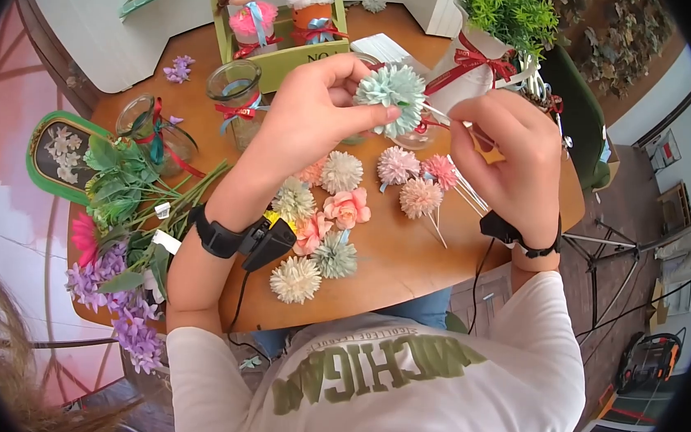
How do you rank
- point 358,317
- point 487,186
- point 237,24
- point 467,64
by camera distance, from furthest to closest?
point 358,317
point 467,64
point 237,24
point 487,186

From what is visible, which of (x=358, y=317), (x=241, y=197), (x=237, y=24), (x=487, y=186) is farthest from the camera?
(x=358, y=317)

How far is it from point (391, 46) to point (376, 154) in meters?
0.292

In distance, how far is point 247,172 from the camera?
0.566 ft

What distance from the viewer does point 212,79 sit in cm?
25.9

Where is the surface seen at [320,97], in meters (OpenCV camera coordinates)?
(-0.018, -0.086, 0.167)

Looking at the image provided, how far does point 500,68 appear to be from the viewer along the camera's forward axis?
11.28 inches

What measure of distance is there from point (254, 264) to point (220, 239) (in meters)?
0.057

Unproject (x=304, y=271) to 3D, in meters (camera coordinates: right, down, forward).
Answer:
(-0.052, 0.070, 0.309)

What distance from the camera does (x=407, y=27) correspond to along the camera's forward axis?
524 millimetres

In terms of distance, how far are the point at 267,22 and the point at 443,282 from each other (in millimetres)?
469

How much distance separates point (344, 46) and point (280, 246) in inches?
12.18

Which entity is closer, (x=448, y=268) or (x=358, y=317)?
(x=448, y=268)

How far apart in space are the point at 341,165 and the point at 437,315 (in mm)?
480

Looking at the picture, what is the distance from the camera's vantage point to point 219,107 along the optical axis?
0.275m

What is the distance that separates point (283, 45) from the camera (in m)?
0.344

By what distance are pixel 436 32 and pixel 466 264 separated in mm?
566

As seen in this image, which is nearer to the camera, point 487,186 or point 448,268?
point 487,186

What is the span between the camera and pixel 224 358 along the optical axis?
22.1cm

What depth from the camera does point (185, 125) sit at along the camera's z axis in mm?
397

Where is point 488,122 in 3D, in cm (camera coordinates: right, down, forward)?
(8.9, -5.7, 13.1)

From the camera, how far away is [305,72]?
0.527ft

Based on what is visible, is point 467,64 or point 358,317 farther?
point 358,317
